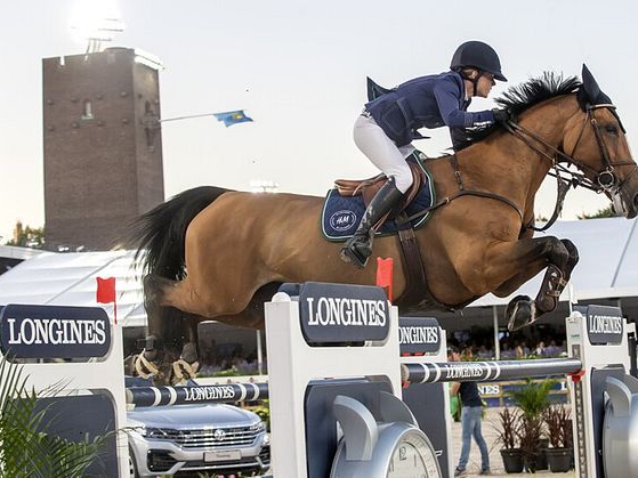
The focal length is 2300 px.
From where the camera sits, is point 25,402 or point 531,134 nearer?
point 25,402

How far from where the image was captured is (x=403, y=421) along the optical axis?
237 inches

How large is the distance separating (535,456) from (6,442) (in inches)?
559

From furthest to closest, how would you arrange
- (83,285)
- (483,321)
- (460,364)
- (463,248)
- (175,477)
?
1. (483,321)
2. (83,285)
3. (175,477)
4. (463,248)
5. (460,364)

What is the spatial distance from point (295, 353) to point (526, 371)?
13.0 ft

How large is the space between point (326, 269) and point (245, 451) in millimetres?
7706

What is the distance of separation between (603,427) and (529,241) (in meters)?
0.90

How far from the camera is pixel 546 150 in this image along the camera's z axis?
10760 mm

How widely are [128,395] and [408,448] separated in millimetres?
1213

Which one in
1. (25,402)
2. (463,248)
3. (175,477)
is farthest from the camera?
(175,477)

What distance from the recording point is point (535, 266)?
9987 millimetres

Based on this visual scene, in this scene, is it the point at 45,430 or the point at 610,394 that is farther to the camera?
the point at 610,394

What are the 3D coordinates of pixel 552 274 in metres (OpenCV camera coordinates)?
(1.00, 0.15, 9.82)

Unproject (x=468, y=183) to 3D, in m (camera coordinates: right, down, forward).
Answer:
(0.68, -0.26, 10.50)

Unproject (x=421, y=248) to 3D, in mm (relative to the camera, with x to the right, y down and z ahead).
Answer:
(462, 41, 10326)

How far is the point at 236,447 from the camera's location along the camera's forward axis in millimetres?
18098

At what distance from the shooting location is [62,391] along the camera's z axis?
6.16 m

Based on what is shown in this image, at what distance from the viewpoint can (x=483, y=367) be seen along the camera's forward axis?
8739 mm

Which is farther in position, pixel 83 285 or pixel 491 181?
pixel 83 285

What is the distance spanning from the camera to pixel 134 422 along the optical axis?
17039 millimetres

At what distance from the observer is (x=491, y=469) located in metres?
20.9

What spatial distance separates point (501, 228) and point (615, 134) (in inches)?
37.0

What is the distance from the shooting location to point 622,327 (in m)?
11.2
